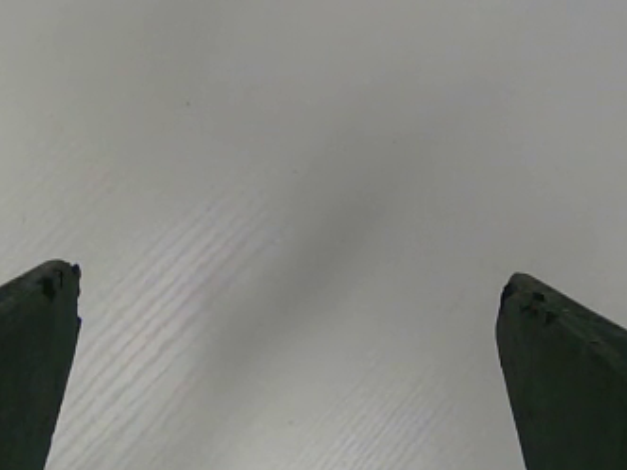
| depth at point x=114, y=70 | 332 millimeters |
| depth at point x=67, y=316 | 145 millimeters |
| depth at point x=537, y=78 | 342 millimeters |
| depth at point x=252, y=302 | 330 millimeters |
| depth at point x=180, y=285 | 329 millimeters |
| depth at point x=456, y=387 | 333 millimeters |
